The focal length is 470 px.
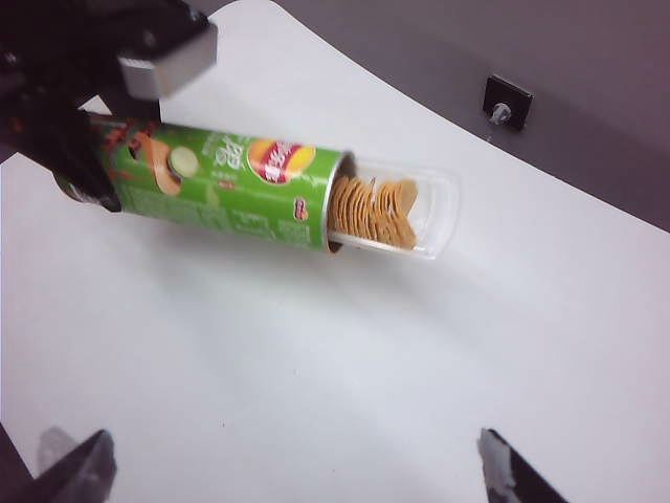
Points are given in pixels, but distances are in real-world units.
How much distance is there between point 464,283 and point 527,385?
0.086 meters

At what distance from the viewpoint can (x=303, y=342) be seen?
14.37 inches

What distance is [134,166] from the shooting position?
0.298 m

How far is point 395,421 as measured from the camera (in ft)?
1.081

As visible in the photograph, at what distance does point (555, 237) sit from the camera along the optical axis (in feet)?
1.267

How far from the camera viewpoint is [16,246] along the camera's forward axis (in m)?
0.441

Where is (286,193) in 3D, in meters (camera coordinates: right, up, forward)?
(-0.031, 0.032, 0.266)

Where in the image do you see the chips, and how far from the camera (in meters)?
(372, 210), 0.262 meters

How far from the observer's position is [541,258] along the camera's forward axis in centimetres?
37.9

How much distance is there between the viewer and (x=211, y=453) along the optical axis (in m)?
0.332

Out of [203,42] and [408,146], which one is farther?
[408,146]

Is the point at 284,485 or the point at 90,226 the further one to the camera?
the point at 90,226

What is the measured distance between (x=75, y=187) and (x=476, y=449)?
0.315 metres

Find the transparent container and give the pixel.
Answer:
(414,210)

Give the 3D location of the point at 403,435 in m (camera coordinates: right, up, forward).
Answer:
(0.043, -0.126, 0.325)

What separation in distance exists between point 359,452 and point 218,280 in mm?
179

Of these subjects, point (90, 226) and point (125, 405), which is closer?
point (125, 405)

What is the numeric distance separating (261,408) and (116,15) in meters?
0.264

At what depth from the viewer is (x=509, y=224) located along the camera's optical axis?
15.62 inches
